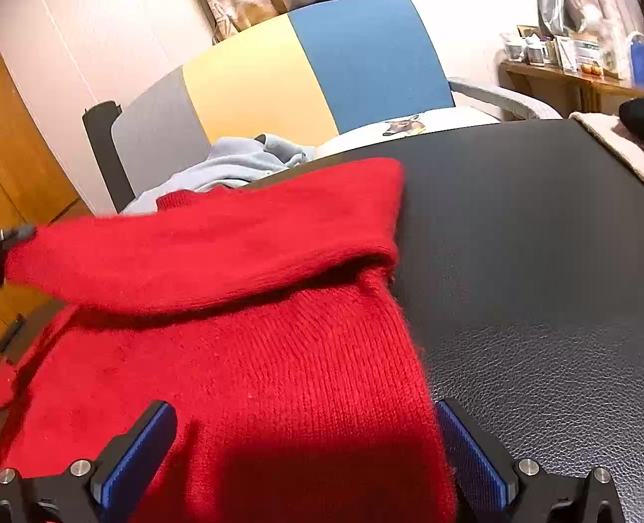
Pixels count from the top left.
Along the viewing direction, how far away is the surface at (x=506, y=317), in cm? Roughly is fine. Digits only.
13
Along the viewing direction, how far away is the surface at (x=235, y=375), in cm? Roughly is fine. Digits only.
14
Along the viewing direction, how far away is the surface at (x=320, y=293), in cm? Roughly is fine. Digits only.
17
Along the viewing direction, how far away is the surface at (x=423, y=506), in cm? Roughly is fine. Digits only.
7
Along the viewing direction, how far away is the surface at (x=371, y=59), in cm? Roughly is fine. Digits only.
76
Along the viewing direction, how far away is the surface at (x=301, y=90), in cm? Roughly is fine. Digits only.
81
